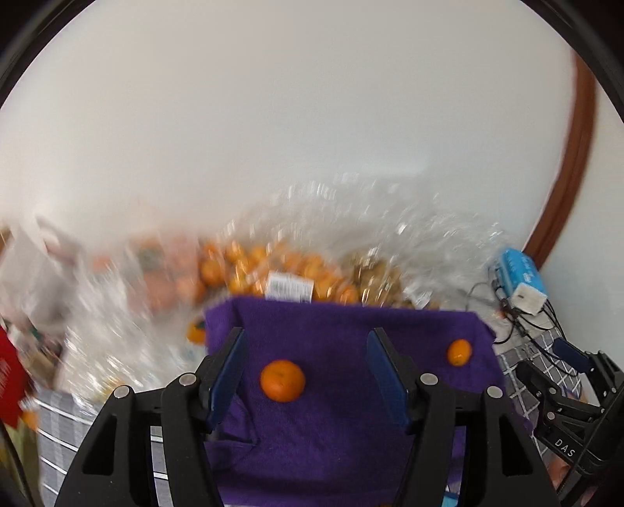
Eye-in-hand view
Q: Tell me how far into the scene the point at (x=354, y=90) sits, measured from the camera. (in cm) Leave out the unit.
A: 23.6
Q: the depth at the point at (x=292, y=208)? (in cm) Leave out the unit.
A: 27.9
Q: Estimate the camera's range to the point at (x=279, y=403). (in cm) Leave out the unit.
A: 20.2
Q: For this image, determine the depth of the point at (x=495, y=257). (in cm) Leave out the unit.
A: 44.0
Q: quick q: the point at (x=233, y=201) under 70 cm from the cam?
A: yep
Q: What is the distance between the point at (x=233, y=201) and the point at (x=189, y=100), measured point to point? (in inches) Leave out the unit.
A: 6.3
